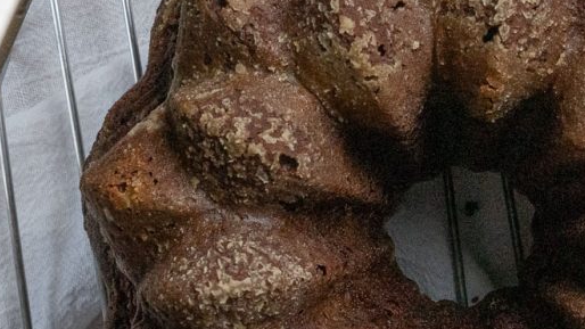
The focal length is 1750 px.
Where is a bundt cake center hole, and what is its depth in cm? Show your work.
Pixel: (460, 235)
Edges: (394, 243), (532, 223)
Apparent size = √((532 - 394)² + (243 - 223)²) = 139 px
Physical size ≈ 4.9 cm
Distance from the camera = focal length × physical size / apparent size = 1750 × 4.9 / 139 = 61.7 cm
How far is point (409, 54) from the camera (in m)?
0.507
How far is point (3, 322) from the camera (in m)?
0.636
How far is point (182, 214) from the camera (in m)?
0.512
